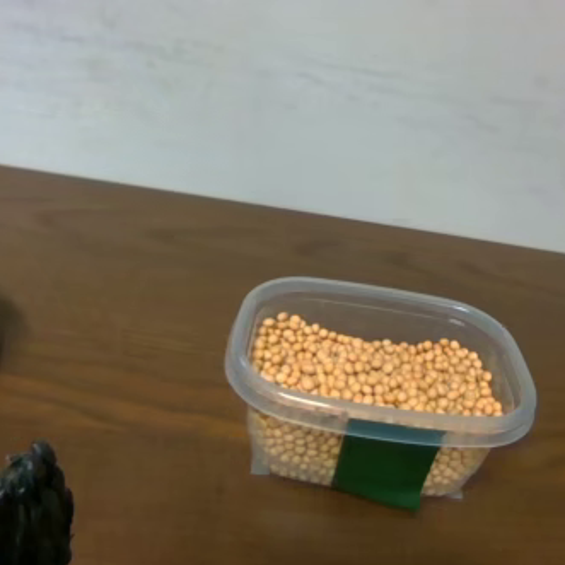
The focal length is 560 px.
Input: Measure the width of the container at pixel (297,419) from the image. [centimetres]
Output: 15.3 centimetres
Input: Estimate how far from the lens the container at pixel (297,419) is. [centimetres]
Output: 24.9 centimetres
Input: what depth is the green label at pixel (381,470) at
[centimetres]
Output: 27.7 centimetres
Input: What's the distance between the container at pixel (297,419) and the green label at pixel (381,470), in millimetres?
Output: 58 millimetres
